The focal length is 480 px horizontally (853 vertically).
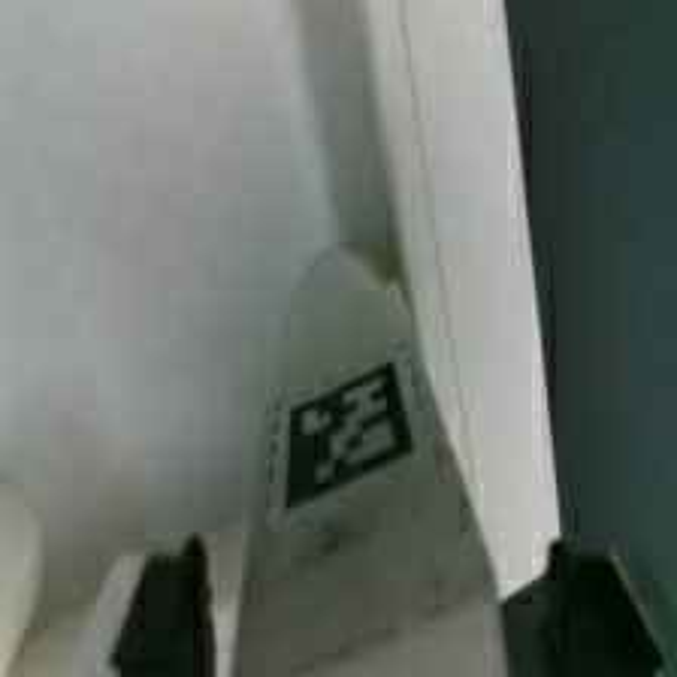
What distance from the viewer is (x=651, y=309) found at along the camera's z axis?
5.92 inches

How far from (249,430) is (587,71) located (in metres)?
0.114

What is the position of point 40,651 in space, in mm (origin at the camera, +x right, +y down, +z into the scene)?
(-91, 54, 144)

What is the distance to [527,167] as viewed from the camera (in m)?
0.139

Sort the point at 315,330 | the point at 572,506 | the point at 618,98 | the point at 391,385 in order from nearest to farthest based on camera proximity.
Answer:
the point at 391,385, the point at 315,330, the point at 618,98, the point at 572,506

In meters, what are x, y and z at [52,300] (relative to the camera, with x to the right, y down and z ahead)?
(-0.082, -0.005, 0.135)

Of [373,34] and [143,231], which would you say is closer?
[373,34]

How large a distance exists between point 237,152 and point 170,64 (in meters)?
0.021

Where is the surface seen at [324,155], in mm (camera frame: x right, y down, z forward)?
(-5, -28, 133)

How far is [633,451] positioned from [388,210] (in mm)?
96

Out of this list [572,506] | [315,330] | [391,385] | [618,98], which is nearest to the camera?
[391,385]

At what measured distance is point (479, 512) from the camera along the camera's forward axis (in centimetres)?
12.7

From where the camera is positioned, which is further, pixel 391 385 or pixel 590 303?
pixel 590 303

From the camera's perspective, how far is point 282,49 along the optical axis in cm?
12.7

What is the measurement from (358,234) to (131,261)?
0.211ft

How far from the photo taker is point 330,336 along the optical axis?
4.33 inches

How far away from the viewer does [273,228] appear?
136 mm

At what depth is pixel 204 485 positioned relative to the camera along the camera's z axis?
149 millimetres

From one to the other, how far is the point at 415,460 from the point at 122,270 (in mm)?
99

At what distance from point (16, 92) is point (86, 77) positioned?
0.72 inches

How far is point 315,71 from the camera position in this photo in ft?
0.422

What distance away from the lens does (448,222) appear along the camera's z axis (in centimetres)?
11.2

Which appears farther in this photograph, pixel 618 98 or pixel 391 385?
pixel 618 98
